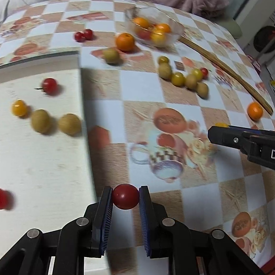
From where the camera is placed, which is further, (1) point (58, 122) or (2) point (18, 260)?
(1) point (58, 122)

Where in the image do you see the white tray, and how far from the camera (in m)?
[24,169], 0.151 m

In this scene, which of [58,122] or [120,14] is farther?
[120,14]

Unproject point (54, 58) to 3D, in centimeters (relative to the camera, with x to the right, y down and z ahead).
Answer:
(-11.9, -11.9, 19.8)

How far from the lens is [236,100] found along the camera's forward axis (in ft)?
0.98

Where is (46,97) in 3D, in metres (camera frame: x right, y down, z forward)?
(-0.123, -0.057, 0.194)

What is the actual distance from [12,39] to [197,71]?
0.40 meters

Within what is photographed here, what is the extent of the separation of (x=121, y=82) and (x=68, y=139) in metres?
0.12

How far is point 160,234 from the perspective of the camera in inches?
2.84

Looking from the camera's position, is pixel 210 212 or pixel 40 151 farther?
pixel 210 212

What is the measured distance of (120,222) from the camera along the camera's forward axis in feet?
0.53

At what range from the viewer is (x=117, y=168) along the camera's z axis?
0.18m

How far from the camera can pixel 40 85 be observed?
0.20m

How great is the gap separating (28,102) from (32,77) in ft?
0.16

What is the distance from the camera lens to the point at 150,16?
31.1cm

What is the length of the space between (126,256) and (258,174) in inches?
10.59

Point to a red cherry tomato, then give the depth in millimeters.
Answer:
(125, 196), 107 millimeters

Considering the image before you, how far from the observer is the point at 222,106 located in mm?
276

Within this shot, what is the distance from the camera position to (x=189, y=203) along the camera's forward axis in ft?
0.62
